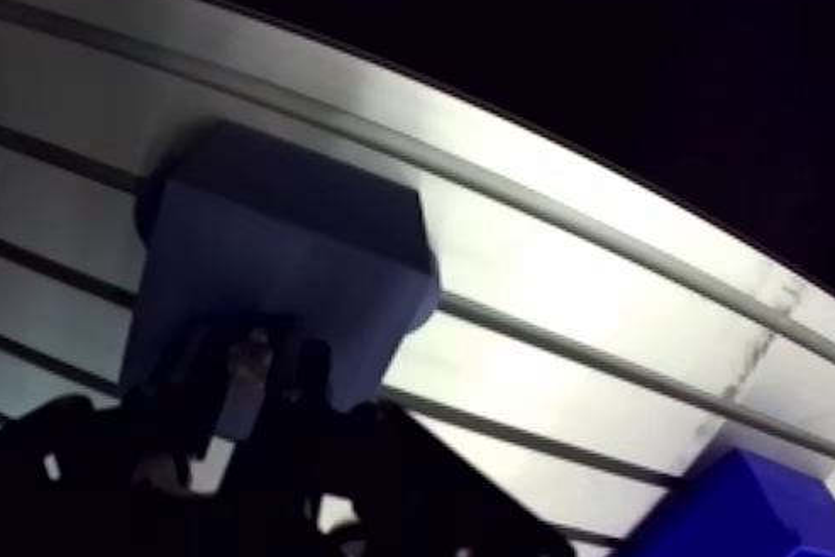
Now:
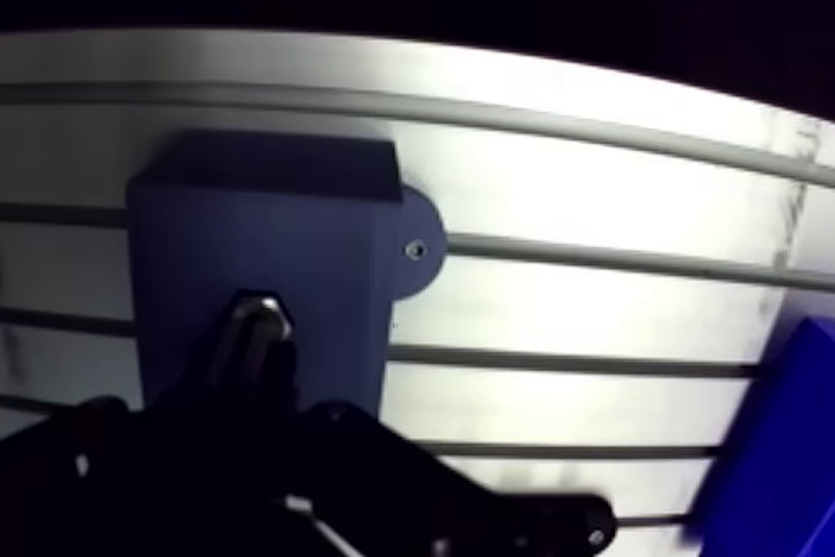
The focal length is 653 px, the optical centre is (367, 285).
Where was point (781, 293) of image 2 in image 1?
[721, 422]
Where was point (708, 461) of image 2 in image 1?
[609, 550]
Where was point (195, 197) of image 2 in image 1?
[234, 210]
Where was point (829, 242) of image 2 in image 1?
[777, 389]
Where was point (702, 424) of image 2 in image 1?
[611, 517]
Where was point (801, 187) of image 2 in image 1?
[770, 335]
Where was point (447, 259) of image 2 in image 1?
[435, 315]
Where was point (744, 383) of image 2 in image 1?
[662, 491]
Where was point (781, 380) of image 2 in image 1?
[695, 498]
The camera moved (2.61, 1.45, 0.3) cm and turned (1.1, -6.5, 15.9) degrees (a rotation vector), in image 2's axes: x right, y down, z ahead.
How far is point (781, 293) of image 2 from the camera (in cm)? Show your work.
Same point in image 1: (721, 422)
Lens distortion: too large to triangulate
Depth ≈ 25.4 cm
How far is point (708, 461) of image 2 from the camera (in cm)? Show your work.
Same point in image 1: (609, 550)
Lens distortion: too large to triangulate
Depth ≈ 29.7 cm
